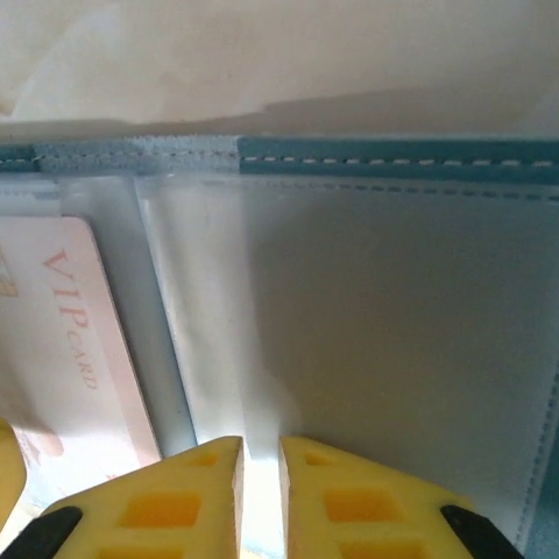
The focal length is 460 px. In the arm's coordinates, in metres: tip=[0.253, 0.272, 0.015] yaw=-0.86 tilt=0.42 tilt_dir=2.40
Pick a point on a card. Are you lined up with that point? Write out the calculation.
Card: pixel (12, 290)
Going straight down, the gripper lands at: (268, 448)
Error right in the image: about -0.060 m
Error up in the image: about 0.027 m
Image right, in the arm's axes = (cos(yaw), sin(yaw)) = (cos(-0.86), sin(-0.86)) = (0.652, -0.758)
Image up, in the arm's axes = (-sin(yaw), cos(yaw)) = (0.758, 0.652)
Move = error right * image right + error up * image up = -0.060 * (0.652, -0.758) + 0.027 * (0.758, 0.652) = (-0.019, 0.063) m
Goal = tip + move = (0.253, 0.272) + (-0.019, 0.063) = (0.234, 0.335) m
Length of the move = sqrt((-0.019)^2 + 0.063^2) = 0.066 m
Lined up (within 0.02 m)? 0.066 >= 0.02, so no
